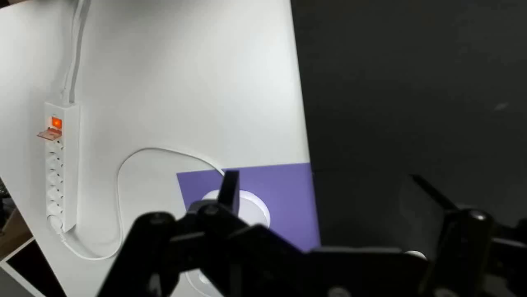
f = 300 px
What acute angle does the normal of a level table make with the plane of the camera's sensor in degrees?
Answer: 67
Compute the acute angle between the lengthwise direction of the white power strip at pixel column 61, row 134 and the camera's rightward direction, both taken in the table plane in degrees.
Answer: 75
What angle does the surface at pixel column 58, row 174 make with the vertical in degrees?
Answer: 84
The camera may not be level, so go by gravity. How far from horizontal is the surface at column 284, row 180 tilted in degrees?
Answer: 1
